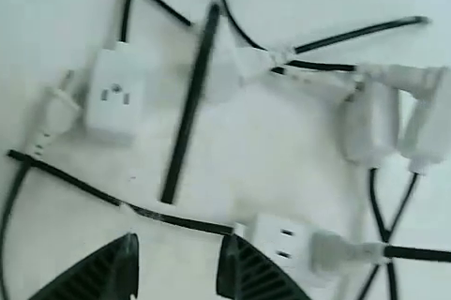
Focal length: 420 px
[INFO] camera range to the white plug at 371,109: 23.9 cm
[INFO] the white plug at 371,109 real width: 3.3 cm
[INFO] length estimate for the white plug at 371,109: 5.0 cm
